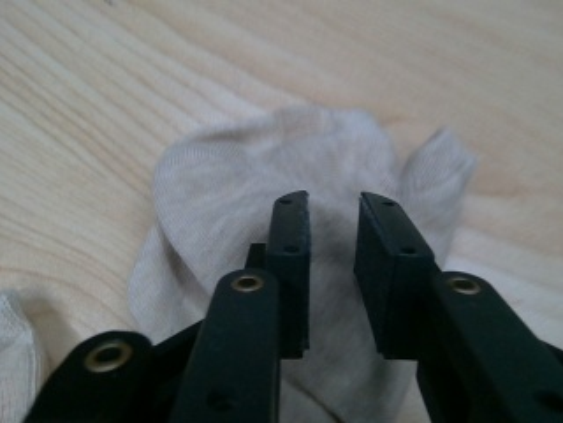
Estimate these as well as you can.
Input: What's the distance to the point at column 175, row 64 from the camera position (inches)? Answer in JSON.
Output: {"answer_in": 6.1}
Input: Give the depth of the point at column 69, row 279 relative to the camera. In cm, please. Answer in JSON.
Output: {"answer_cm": 11.8}
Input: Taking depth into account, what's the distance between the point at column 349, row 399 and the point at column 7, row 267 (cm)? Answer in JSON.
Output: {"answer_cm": 10.7}
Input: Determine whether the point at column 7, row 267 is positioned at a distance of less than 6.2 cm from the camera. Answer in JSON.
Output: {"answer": false}
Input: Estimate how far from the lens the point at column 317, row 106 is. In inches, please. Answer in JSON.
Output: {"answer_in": 5.7}
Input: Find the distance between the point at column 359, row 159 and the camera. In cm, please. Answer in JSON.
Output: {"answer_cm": 11.9}
